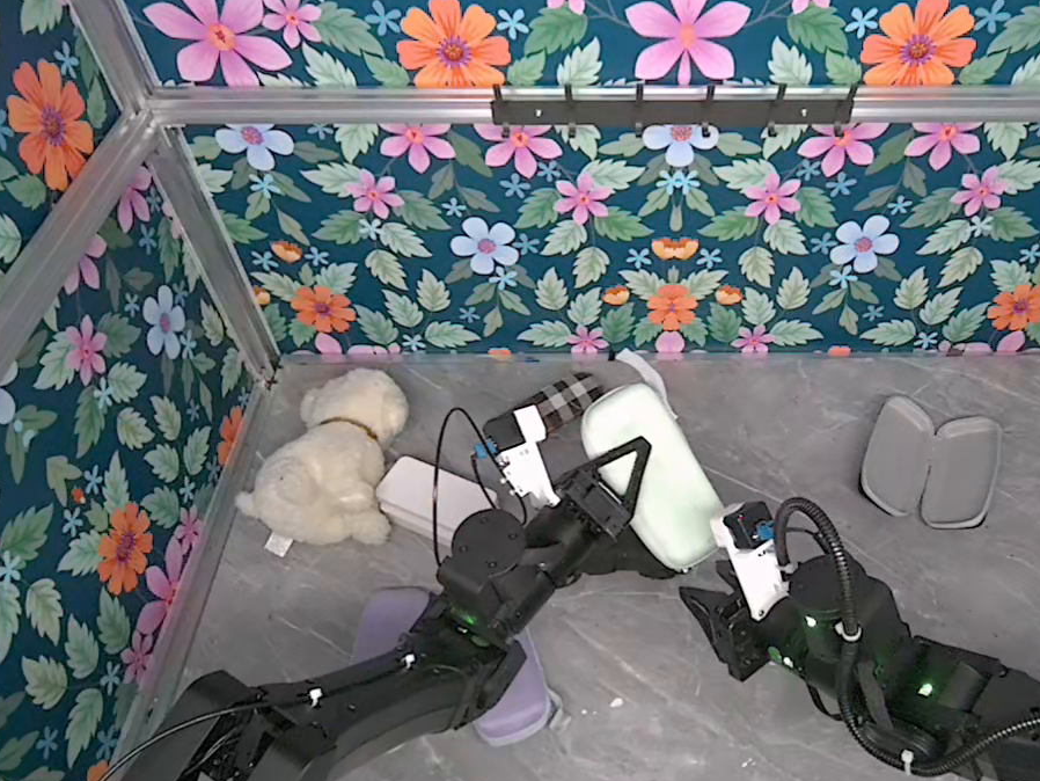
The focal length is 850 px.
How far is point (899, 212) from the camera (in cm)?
109.1
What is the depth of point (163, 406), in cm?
103.0
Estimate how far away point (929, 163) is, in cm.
103.2
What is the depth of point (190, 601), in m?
1.030
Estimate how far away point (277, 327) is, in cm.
122.9
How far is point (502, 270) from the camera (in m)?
1.150
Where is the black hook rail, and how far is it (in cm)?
(641, 111), 94.8 cm
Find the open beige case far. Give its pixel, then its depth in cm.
(945, 473), 109.8 cm
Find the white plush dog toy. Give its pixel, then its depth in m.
(316, 482), 0.981 m
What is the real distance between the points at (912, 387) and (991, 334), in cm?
16.4
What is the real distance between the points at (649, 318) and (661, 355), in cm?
6.9
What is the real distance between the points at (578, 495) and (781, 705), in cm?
37.5
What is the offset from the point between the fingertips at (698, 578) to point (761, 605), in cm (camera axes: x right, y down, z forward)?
4.4, 0.7, -9.4
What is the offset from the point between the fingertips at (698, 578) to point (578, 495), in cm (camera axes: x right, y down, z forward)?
-10.8, -8.5, -9.5
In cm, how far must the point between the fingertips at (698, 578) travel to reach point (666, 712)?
19.5
